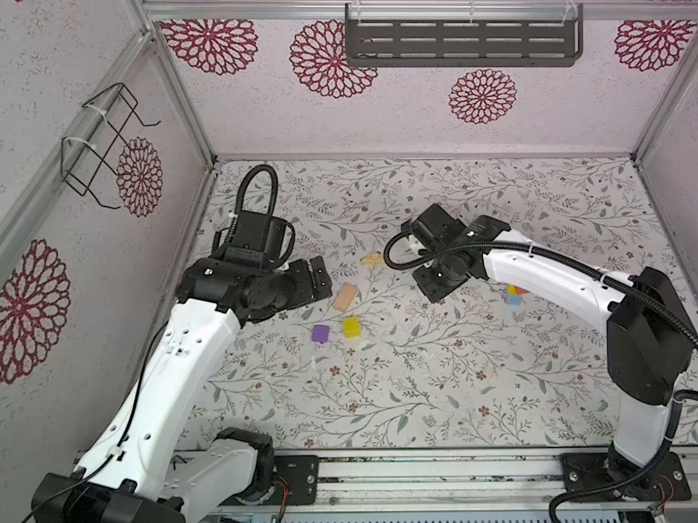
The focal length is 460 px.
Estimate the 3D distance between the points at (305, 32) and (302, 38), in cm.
1.8
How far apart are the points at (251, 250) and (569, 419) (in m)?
0.638
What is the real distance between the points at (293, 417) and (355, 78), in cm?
74.7
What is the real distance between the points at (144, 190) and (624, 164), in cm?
118.8
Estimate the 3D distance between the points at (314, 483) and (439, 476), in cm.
20.9
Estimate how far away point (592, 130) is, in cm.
123.5
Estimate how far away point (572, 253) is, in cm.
104.7
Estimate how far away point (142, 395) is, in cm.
43.2
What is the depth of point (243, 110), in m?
1.157
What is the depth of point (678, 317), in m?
0.508
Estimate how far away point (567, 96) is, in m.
1.153
